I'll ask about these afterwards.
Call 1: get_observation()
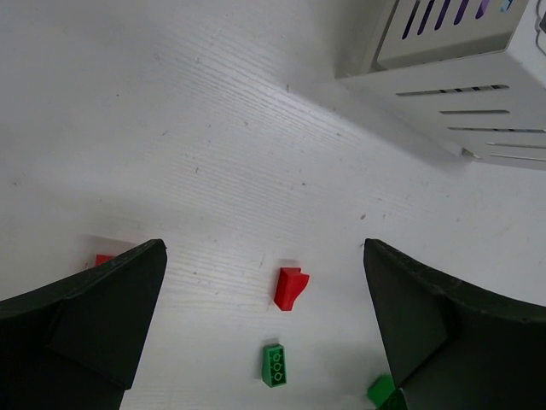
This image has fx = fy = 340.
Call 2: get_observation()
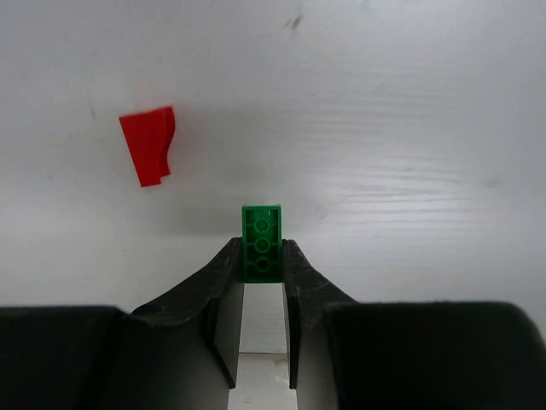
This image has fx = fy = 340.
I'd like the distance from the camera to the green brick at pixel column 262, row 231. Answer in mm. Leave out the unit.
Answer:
133
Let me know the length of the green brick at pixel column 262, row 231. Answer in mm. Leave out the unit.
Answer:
31
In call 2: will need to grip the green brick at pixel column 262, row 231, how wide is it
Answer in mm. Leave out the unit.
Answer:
15
